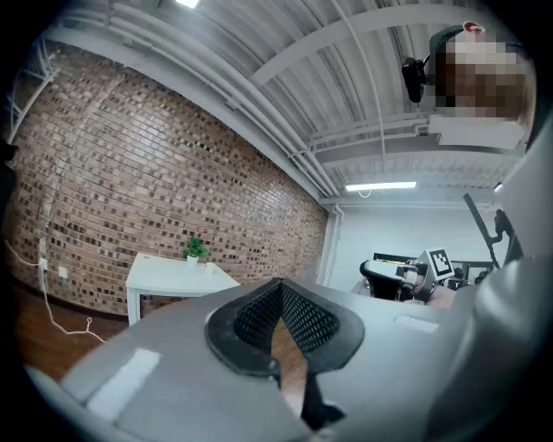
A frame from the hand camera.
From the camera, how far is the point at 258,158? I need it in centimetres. The camera is 177.3 centimetres from the point at 258,158.
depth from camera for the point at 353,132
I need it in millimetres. Roughly 1419 millimetres from the viewpoint.
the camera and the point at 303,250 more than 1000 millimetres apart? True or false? True
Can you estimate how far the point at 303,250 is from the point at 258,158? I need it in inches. Looks like 81.2 inches.
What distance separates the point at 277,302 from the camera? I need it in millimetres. 97 millimetres, roughly.
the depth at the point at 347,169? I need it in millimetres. 2567 millimetres.
